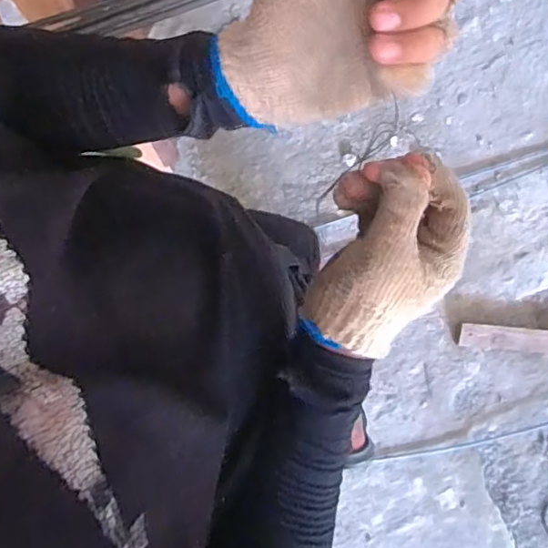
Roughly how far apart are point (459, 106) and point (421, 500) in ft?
3.33

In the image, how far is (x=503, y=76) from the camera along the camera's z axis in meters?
1.41

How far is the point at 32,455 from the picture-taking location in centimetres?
23.7

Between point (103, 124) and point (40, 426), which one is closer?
point (40, 426)

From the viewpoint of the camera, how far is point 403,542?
1398 millimetres

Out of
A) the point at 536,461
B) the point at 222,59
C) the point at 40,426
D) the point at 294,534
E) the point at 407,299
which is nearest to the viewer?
the point at 40,426

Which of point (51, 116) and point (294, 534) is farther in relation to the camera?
point (294, 534)

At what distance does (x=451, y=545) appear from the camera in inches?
54.20

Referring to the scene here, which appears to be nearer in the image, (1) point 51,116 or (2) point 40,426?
(2) point 40,426

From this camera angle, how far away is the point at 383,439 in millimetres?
1409

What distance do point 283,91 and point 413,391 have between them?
4.019 feet

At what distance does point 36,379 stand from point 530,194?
140.2cm

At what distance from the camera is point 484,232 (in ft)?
4.54

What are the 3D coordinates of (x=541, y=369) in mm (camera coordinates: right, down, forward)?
(685, 237, 1368)

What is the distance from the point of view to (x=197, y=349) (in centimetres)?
36.3

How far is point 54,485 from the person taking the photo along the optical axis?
9.48 inches

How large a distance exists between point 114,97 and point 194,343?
16.4 cm

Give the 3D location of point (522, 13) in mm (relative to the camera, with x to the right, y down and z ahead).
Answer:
(730, -763, 1405)

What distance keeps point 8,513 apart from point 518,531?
1437mm

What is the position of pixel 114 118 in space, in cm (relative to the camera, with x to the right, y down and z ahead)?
(-10.1, -10.2, 35.5)

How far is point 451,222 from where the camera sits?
1.112 ft

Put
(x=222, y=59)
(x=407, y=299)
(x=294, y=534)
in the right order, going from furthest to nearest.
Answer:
(x=294, y=534), (x=407, y=299), (x=222, y=59)

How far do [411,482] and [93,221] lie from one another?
125.7cm
